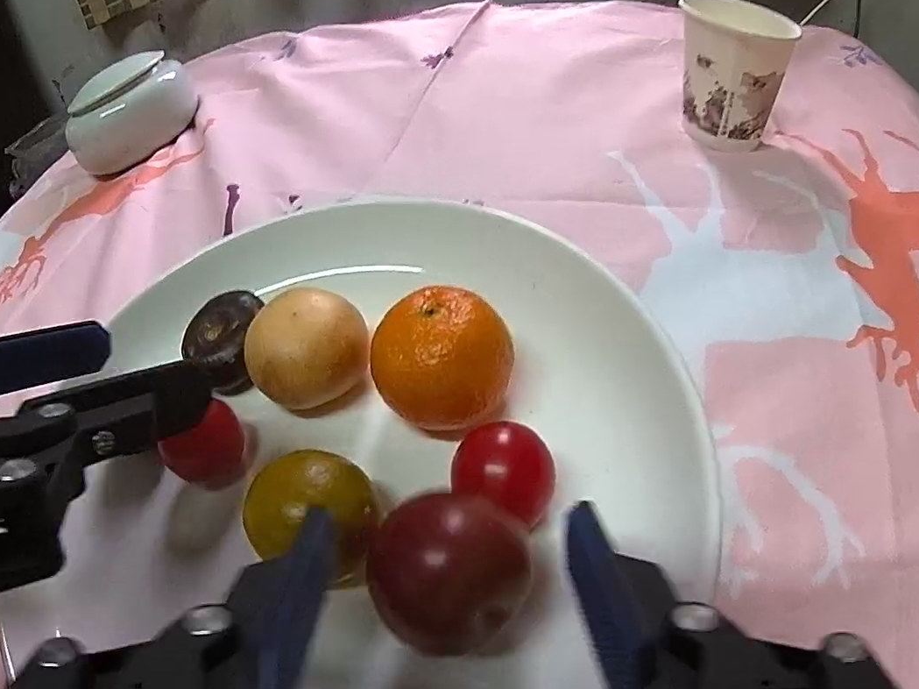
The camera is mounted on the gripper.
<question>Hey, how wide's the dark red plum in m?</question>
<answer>0.040 m</answer>
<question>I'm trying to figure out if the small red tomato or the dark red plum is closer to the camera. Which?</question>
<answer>the dark red plum</answer>
